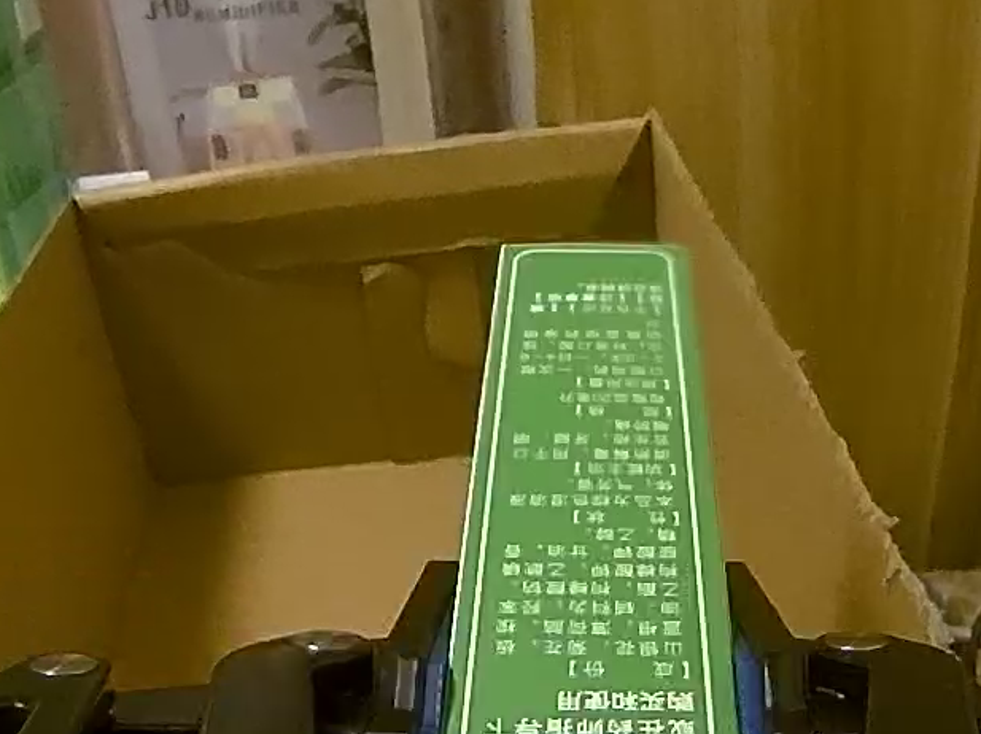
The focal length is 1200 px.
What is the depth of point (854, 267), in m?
0.82
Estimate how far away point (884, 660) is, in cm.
9.4
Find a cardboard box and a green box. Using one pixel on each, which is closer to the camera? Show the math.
Cardboard box: at (264, 11), depth ≈ 55.1 cm
Green box: at (590, 599), depth ≈ 11.5 cm
Comparison: 11.5 < 55.1
Closer: green box
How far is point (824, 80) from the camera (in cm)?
75.3
